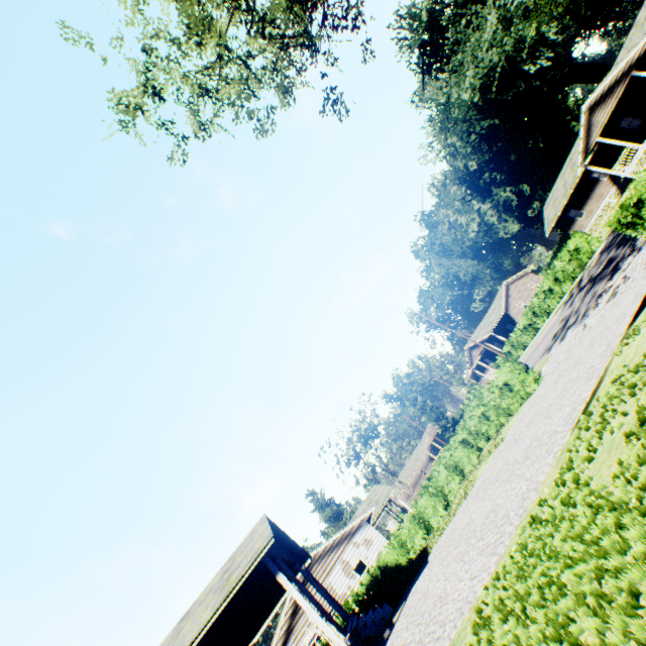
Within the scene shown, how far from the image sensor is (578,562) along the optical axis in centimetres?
263

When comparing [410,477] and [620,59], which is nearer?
[620,59]

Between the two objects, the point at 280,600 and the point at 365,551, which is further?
the point at 365,551

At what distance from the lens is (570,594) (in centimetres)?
248

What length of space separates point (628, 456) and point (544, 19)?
5802cm

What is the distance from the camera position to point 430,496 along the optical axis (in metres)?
23.2

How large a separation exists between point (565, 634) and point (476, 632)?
2438 mm

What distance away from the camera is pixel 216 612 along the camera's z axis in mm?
9586

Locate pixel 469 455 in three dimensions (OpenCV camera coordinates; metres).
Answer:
(11.18, 10.11, 24.59)

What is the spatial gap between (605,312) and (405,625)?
44.3 ft

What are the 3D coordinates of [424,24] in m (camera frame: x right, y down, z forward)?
(16.35, -48.08, 52.06)

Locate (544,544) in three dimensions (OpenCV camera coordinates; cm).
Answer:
(238, 238, 347)

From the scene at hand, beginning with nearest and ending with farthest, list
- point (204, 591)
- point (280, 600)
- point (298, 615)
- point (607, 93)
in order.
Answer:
point (204, 591) → point (280, 600) → point (298, 615) → point (607, 93)

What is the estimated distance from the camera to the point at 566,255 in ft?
93.2

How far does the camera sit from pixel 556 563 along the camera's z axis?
2969 millimetres

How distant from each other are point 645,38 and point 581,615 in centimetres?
3900

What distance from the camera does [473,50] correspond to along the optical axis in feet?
149

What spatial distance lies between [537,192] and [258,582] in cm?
6431

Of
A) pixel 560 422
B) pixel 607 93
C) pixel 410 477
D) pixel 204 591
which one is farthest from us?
pixel 410 477

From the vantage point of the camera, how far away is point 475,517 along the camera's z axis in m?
9.98

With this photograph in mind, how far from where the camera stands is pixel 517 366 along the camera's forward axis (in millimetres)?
18156

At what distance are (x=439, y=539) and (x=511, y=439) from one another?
5.31 meters

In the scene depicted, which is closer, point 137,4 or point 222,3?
point 222,3
